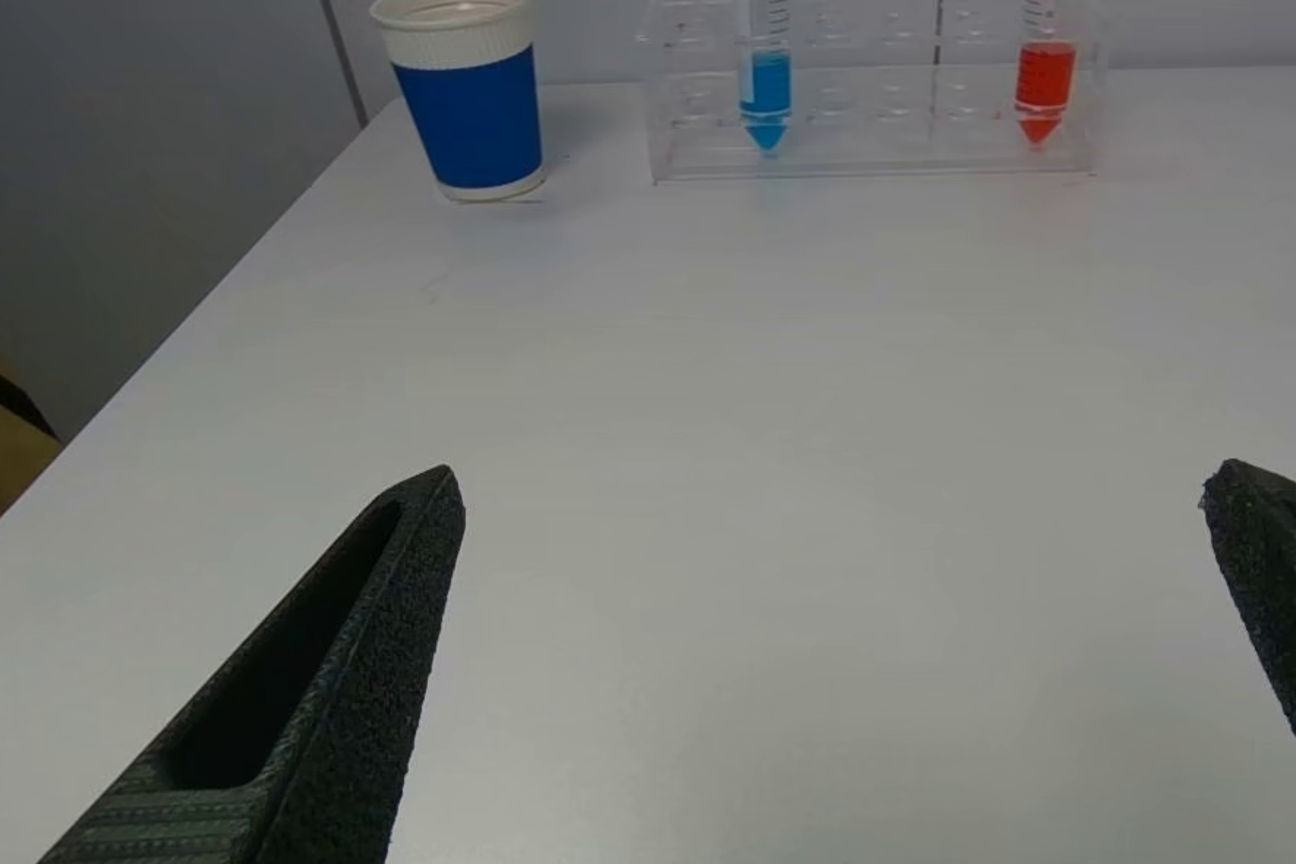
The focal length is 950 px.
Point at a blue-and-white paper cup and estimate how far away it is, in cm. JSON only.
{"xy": [483, 144], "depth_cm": 48.2}
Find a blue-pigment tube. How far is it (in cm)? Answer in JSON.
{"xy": [757, 112], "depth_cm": 49.6}
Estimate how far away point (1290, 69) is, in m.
0.613
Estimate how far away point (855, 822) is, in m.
0.230
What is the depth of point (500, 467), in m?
0.336
